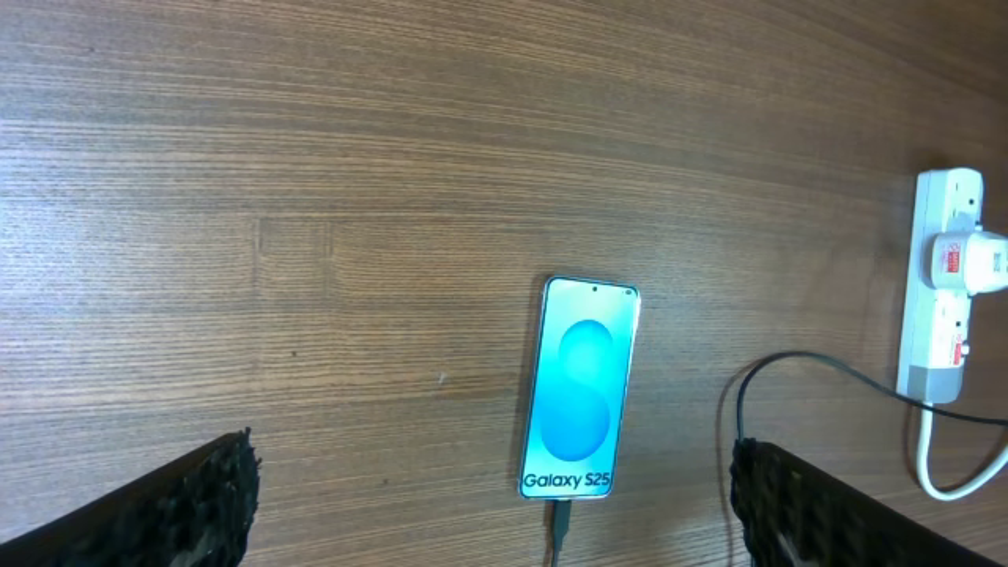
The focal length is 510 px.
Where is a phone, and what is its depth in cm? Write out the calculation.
Location: (589, 307)
Edge pixels: (565, 499), (594, 280)
Size in the image = sqrt((594 - 565)^2 + (499 - 280)^2) = 221 px
Actual size ≈ 14.6 cm
Distance from the camera = focal length * actual size / size in the image = 510 * 14.6 / 221 = 33.7 cm
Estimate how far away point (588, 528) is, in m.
0.357
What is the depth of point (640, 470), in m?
0.369
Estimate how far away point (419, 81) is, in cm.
29.7
